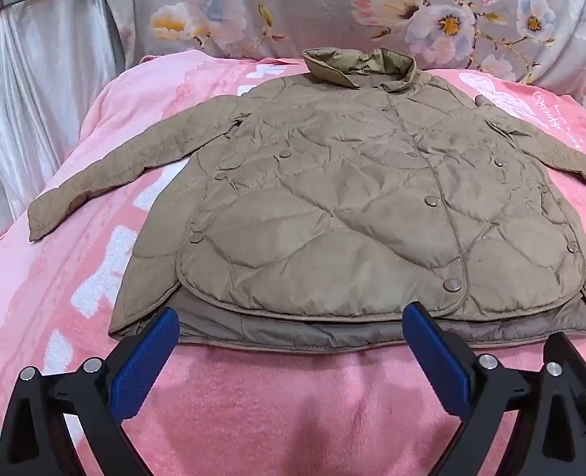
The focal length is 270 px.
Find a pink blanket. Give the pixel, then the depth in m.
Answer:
(253, 417), 0.153 m

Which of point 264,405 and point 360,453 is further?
point 264,405

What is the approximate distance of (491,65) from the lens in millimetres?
523

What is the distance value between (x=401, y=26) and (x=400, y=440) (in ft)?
2.505

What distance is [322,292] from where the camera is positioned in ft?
0.558

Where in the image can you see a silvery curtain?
[36,84]

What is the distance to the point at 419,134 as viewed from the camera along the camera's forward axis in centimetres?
33.3

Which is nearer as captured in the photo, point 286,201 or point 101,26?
point 286,201

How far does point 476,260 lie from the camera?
17.8cm

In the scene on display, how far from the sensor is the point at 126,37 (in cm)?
48.3

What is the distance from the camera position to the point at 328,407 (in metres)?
0.154

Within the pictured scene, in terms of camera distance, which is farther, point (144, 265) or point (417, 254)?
point (144, 265)

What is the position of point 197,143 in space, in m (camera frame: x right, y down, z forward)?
(-0.143, -0.141, 0.377)

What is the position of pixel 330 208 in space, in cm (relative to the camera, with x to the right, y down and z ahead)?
(3.1, -2.5, 22.7)

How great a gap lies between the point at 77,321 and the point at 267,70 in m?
0.667

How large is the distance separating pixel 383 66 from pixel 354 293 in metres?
0.552

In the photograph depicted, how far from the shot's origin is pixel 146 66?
544 millimetres

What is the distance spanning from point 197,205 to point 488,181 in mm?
316

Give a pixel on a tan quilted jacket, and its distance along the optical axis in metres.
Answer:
(347,213), 0.220 metres

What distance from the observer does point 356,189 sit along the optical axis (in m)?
0.241
